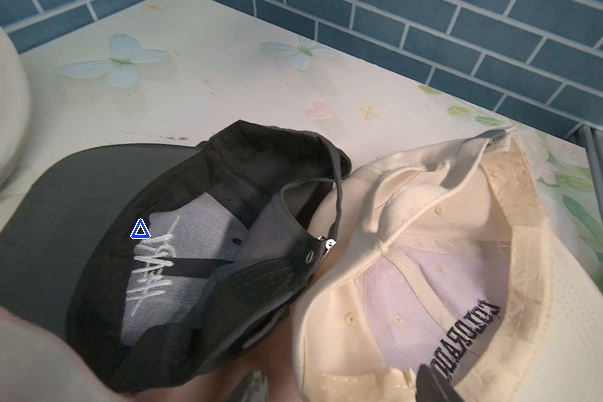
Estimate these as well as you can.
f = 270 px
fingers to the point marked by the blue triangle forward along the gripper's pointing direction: 11.8 centimetres
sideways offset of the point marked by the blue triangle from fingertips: Left by 15.3 centimetres
